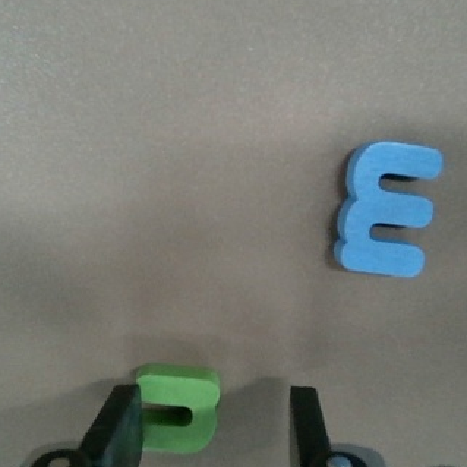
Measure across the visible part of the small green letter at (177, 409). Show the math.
True span ≈ 2.4 cm
Opposite edges: (177, 365), (177, 453)
Span in pixels = 453 - 365 = 88 px
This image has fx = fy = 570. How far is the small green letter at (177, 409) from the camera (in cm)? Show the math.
Distance = focal length * true span / span in pixels = 570 * 2.4 / 88 = 15.5 cm
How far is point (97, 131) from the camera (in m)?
0.151
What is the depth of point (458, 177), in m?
0.162
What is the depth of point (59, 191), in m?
0.153
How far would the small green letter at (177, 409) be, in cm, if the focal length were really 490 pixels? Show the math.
Distance = focal length * true span / span in pixels = 490 * 2.4 / 88 = 13.4 cm
